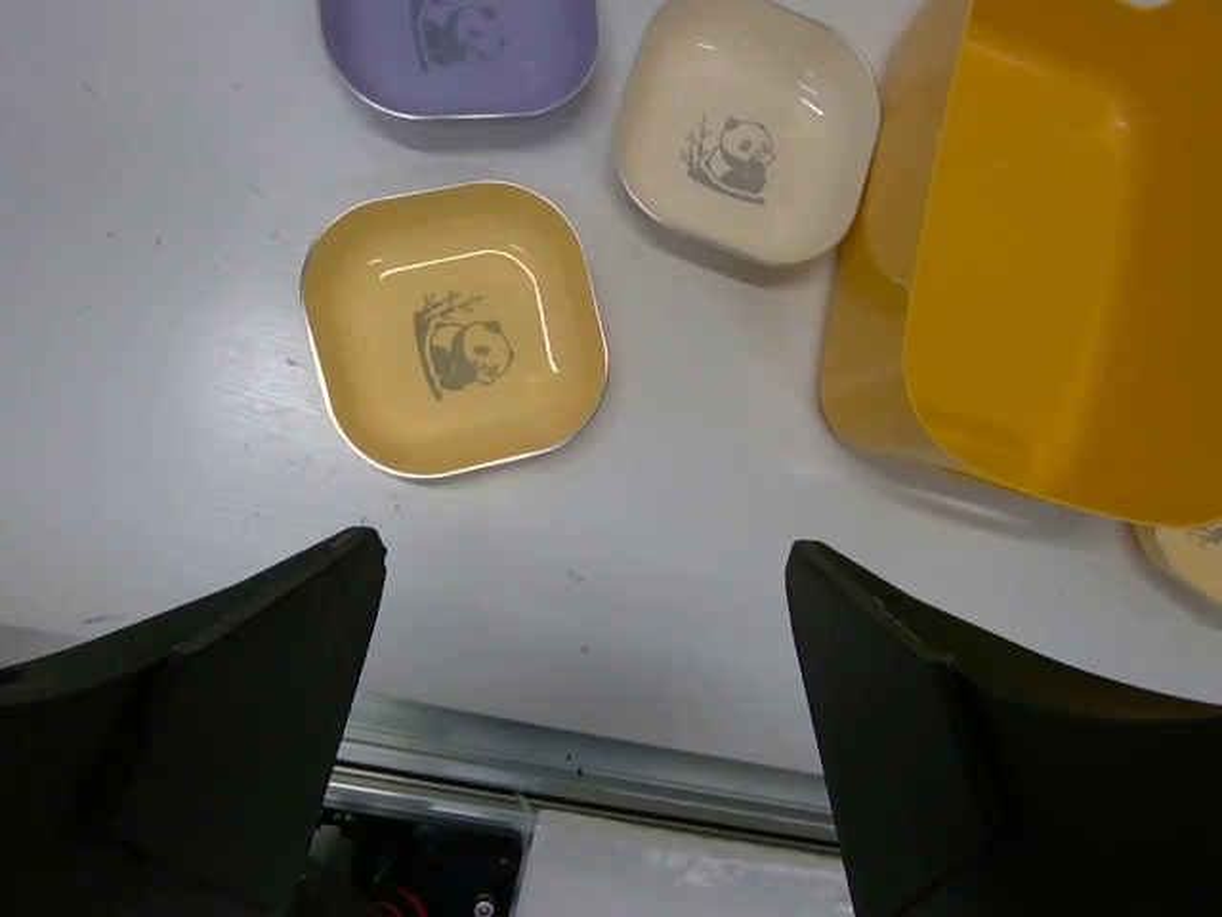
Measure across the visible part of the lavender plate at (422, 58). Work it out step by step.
Real span ≈ 13.7 cm
Edge pixels: (333, 60), (594, 60)
Apparent span = 594 - 333 = 261 px
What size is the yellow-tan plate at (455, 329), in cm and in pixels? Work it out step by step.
Real span ≈ 14.8 cm
Edge pixels: (318, 360), (593, 295)
Apparent span = √((593 - 318)² + (360 - 295)²) = 283 px
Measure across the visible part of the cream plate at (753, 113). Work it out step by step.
Real span ≈ 14.3 cm
Edge pixels: (629, 89), (868, 164)
Apparent span = √((868 - 629)² + (164 - 89)²) = 250 px
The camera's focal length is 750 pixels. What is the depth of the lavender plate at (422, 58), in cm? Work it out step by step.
Distance from the camera = focal length · real span / apparent span = 750 · 13.7 / 261 = 39.4 cm
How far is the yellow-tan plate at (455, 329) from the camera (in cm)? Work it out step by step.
Distance from the camera = focal length · real span / apparent span = 750 · 14.8 / 283 = 39.2 cm
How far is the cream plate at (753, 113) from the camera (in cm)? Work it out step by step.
Distance from the camera = focal length · real span / apparent span = 750 · 14.3 / 250 = 42.9 cm
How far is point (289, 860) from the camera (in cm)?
11.0
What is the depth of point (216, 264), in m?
0.389
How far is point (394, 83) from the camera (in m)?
0.406
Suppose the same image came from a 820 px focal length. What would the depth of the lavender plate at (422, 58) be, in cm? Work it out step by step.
Distance from the camera = focal length · real span / apparent span = 820 · 13.7 / 261 = 43.0 cm
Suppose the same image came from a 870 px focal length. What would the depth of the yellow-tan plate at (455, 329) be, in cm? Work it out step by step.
Distance from the camera = focal length · real span / apparent span = 870 · 14.8 / 283 = 45.5 cm
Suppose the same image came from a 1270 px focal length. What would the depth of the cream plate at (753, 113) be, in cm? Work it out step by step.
Distance from the camera = focal length · real span / apparent span = 1270 · 14.3 / 250 = 72.6 cm
